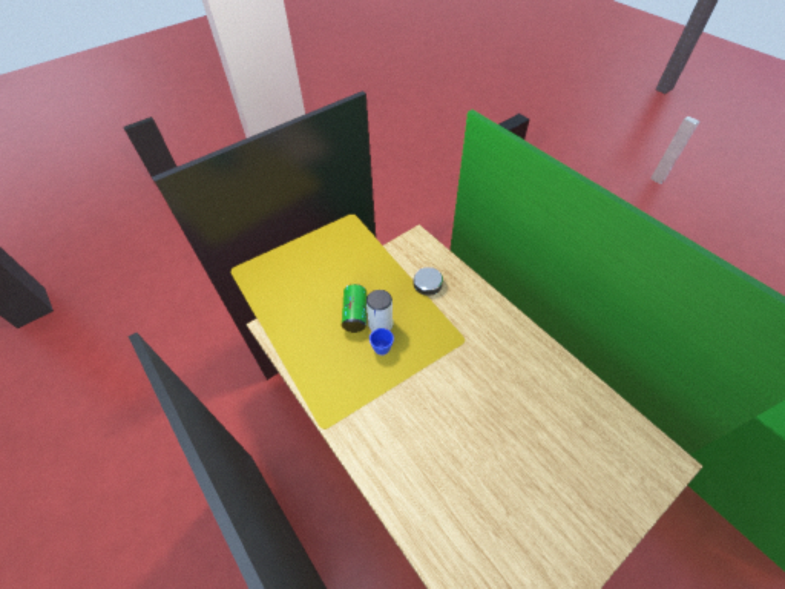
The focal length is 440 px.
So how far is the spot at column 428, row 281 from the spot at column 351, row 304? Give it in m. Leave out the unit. 0.235
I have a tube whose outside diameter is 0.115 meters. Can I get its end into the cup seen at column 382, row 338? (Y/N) N
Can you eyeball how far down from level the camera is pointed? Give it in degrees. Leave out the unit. 53
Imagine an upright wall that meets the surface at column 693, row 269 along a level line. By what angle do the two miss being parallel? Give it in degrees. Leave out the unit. 0
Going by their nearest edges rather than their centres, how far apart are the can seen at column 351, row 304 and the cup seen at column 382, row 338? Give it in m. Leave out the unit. 0.036
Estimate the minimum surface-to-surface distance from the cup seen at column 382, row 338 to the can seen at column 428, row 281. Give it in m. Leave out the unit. 0.175
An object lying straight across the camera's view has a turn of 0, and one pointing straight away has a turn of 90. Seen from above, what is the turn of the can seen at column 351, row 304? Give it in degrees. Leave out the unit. 89
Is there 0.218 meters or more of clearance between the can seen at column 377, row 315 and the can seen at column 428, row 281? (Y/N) N
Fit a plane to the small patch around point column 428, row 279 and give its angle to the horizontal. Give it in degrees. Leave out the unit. 2
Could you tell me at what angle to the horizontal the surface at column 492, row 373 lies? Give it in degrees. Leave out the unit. 0
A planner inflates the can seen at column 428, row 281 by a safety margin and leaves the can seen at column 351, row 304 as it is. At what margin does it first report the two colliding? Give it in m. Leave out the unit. 0.139
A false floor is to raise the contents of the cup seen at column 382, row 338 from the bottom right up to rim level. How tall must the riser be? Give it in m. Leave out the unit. 0.043
